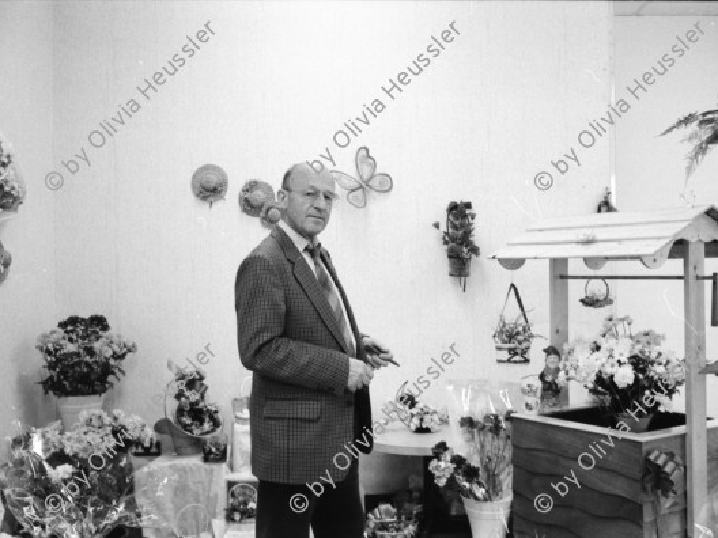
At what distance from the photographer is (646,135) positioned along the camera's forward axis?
509cm

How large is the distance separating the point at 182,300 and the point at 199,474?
3.77ft

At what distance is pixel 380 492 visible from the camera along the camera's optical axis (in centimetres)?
468

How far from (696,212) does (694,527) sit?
3.68 ft

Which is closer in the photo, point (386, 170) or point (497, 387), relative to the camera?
point (497, 387)

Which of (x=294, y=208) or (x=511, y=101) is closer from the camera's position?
(x=294, y=208)

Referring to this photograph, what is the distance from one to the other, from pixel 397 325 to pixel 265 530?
97.8 inches

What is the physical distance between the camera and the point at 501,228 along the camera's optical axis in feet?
15.7

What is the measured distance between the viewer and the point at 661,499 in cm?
244

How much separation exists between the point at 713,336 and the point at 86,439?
169 inches

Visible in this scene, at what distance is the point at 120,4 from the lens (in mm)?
4659

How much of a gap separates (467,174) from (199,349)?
2.07 m

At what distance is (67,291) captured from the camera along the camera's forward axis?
4620 mm

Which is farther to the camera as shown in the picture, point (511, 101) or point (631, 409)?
point (511, 101)

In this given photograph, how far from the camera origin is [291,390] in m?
2.37

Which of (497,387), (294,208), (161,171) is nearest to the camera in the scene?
(294,208)

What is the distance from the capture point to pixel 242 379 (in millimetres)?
4633

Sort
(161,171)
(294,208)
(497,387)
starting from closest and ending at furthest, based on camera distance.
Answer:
(294,208), (497,387), (161,171)

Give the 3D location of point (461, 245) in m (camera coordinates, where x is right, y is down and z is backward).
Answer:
(0.65, -0.15, -4.61)

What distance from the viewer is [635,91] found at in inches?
201

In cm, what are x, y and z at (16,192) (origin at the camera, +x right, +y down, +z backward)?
(-177, -40, -382)

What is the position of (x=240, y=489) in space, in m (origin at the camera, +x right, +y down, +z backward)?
(-0.64, 1.18, -3.92)

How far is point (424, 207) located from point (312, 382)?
8.59ft
